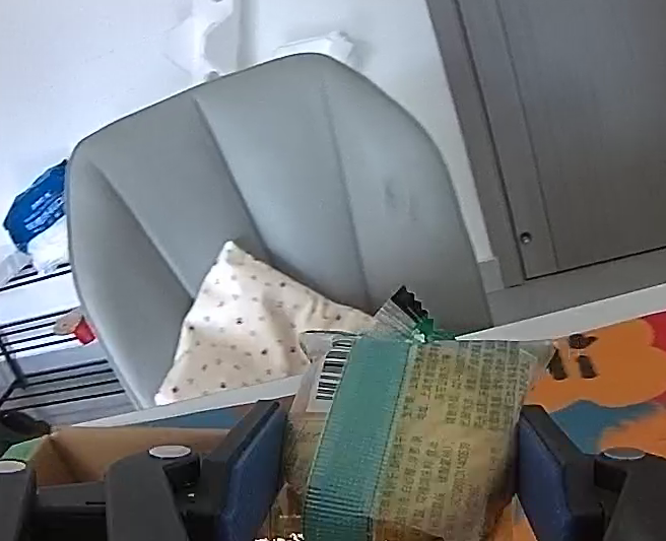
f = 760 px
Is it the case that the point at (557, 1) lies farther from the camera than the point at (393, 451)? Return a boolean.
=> true
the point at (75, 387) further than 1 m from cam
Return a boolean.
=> true
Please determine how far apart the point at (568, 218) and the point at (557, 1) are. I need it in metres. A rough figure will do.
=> 0.6
